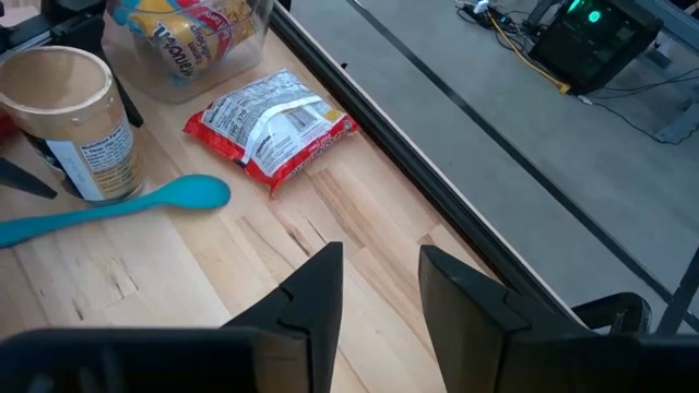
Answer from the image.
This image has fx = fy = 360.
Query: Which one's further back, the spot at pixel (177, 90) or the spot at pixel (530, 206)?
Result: The spot at pixel (530, 206)
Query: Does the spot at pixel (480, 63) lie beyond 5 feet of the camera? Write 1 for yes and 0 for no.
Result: 1
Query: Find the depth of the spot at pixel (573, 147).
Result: 6.8 feet
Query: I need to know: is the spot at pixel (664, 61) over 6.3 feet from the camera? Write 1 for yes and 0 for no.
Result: 1
